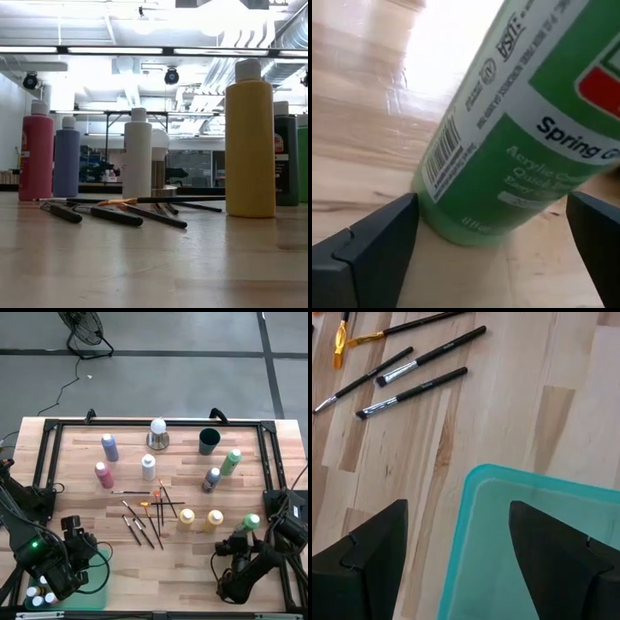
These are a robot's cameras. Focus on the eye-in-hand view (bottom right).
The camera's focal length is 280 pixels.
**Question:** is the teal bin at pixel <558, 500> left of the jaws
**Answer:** No.

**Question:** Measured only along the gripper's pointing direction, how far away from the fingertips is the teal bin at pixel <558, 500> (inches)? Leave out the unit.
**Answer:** 6.0

